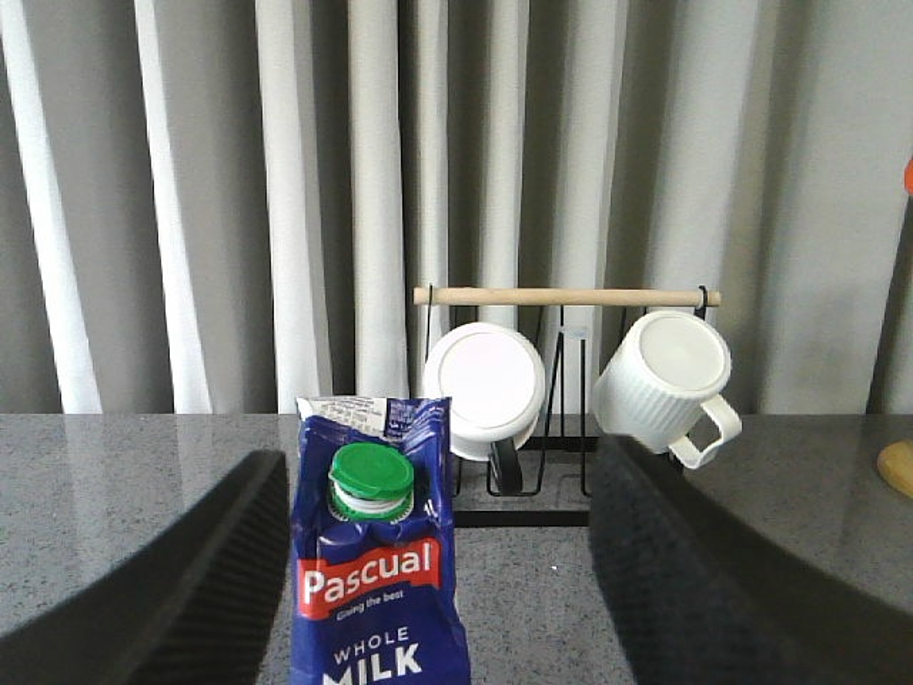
[request] tcp to the cup at (664,378) along the approach axis, how far
Round it. Spell it out.
[reply] thirty-four centimetres
[request] The cup at (664,378) - right of the hand or not?
[reply] yes
